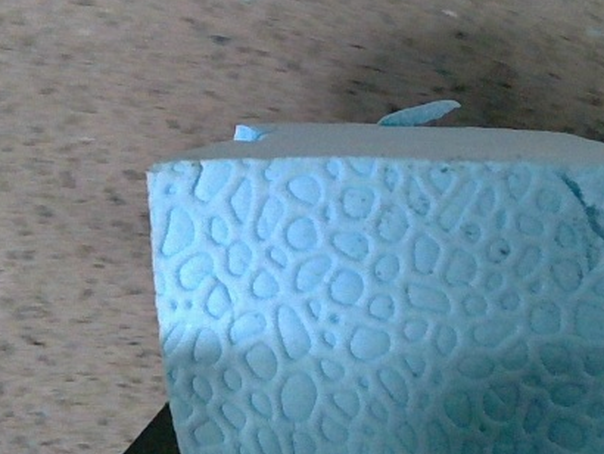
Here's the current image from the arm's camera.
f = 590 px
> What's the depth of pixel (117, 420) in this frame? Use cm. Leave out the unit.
16.5
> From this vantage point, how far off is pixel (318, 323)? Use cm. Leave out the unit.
6.2
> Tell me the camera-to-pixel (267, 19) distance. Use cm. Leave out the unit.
14.0
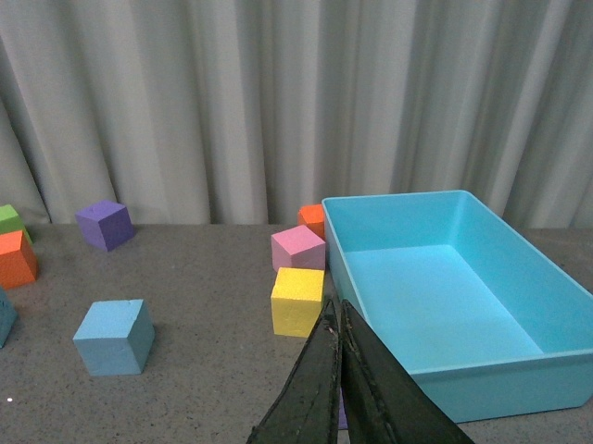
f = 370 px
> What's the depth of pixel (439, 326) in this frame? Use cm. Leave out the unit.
47.0
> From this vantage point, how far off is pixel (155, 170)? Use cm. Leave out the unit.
64.7
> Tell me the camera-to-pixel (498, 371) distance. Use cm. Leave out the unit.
30.7
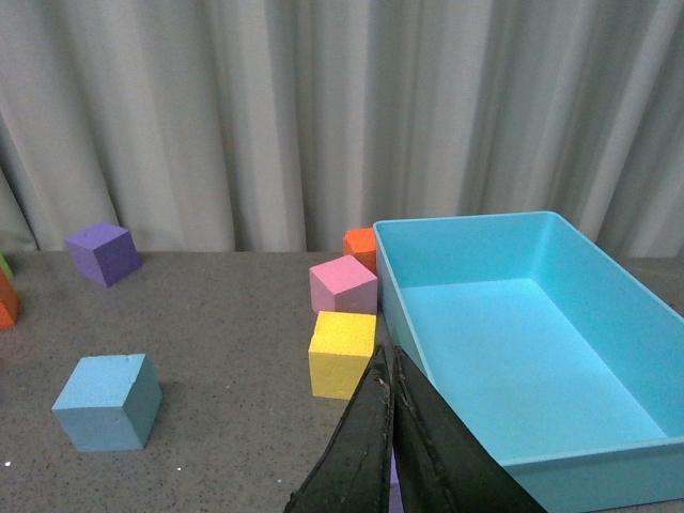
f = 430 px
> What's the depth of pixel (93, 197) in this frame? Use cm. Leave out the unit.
60.4
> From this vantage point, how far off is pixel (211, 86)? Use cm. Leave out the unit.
54.5
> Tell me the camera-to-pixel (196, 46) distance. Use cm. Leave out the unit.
51.3
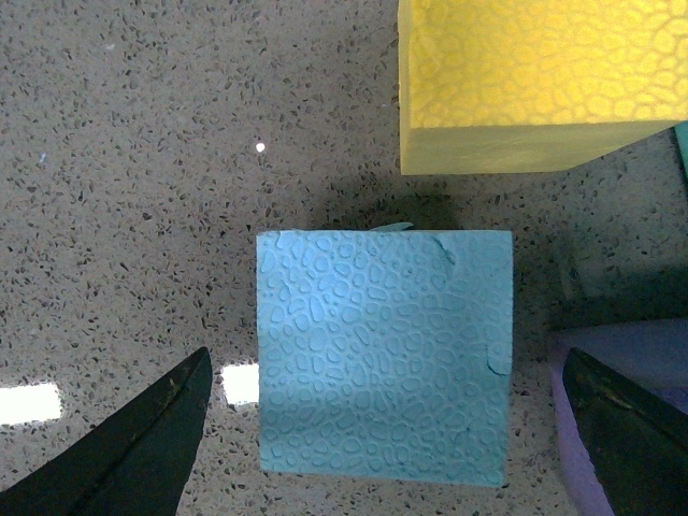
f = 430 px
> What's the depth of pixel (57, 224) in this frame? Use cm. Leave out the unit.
16.1
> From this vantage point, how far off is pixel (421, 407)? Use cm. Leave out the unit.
9.2
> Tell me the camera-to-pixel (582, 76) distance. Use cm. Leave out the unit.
8.0
